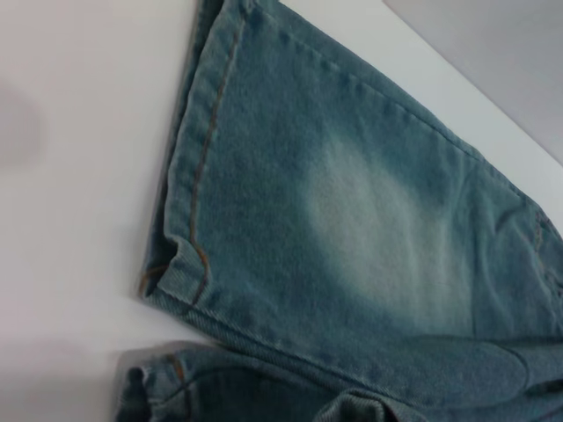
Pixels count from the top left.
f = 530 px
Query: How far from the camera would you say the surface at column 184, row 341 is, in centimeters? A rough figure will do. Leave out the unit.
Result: 21
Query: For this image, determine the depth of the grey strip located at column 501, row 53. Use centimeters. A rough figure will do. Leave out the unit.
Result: 45
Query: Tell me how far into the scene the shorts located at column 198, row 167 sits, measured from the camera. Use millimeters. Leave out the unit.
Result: 227
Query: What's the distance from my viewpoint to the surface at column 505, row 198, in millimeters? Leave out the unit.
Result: 445
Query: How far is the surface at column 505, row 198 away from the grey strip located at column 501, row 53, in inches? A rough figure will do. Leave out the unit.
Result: 5
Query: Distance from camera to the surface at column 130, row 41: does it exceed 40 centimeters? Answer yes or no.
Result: No.
